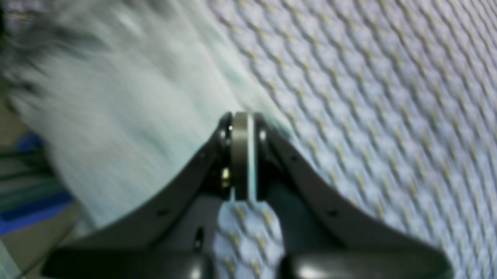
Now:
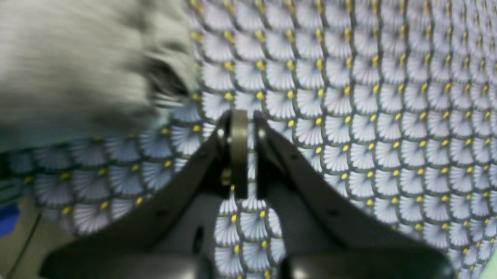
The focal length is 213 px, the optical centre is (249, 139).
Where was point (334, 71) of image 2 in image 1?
[403, 170]
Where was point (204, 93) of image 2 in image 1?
hidden
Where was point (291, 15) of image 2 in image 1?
[378, 115]
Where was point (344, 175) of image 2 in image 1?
hidden
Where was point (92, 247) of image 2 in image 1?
on the gripper
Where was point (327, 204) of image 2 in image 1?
on the gripper
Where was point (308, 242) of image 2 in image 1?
on the gripper
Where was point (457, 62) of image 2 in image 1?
out of view
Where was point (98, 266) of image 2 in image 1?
on the gripper
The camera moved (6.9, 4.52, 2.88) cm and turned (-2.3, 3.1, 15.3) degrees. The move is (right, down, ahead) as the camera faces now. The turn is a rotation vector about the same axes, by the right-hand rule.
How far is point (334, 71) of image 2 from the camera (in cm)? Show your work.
In image 1: (403, 170)
Lens distortion: small
With the camera's turn undone = (403, 170) rotated by (2.3, -3.1, -15.3) degrees = (387, 122)
Shift in x = 387 − 334 = 53 px
Pixels from centre = 387 − 249 = 138 px
Depth = (focal length × move right − pixels from centre × move ahead) / shift = (213 × 6.9 − 138 × 2.88) / 53 = (1469.7 − 397.44) / 53 = 1072.26 / 53 = 20.2 cm
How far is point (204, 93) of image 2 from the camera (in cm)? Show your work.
In image 1: hidden, so can't triangulate
Depth by eye ≈ 18.4 cm
